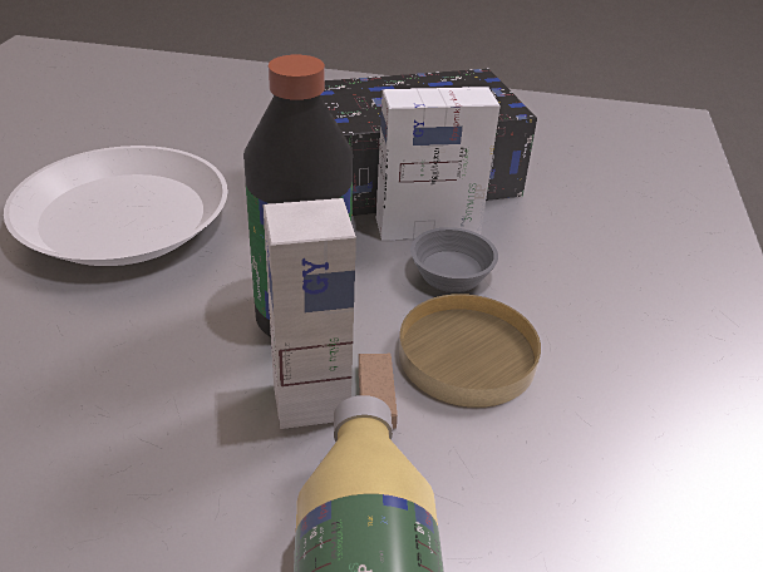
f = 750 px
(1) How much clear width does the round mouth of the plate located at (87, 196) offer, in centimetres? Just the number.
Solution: 15.7
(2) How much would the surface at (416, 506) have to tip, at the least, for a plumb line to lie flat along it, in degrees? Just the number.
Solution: 51
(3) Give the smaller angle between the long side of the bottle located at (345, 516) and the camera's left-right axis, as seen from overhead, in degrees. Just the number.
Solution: 87
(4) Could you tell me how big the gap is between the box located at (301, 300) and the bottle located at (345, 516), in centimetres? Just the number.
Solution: 2.3
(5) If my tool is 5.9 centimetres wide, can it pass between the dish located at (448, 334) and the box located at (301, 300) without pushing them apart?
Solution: No.
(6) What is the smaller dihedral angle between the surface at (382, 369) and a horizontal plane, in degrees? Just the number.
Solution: 0
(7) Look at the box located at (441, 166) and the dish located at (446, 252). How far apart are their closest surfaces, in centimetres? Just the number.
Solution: 1.4
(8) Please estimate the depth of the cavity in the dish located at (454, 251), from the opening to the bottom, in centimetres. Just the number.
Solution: 1.5
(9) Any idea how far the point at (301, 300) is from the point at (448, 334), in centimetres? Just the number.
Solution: 14.7
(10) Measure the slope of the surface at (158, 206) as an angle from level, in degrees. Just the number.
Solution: 0
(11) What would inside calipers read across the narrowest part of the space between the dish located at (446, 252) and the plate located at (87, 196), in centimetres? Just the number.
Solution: 14.5
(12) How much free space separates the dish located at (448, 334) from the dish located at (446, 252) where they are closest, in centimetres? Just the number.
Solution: 1.2
